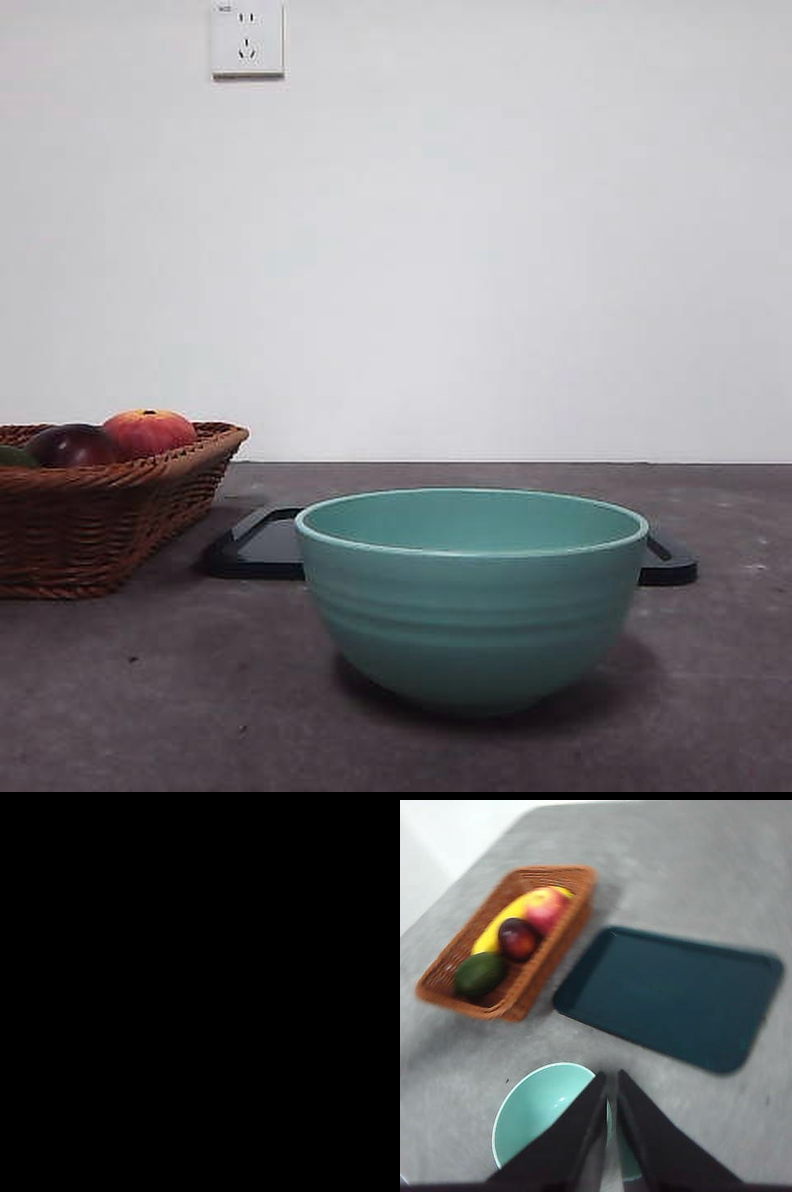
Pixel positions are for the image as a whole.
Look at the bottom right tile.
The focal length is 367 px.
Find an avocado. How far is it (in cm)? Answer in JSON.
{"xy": [479, 973], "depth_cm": 52.7}
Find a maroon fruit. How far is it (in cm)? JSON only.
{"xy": [518, 937], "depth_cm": 53.5}
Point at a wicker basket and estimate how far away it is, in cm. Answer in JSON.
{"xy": [526, 997], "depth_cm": 50.0}
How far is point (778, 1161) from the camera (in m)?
0.32
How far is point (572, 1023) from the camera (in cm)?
48.3
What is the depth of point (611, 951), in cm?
53.4
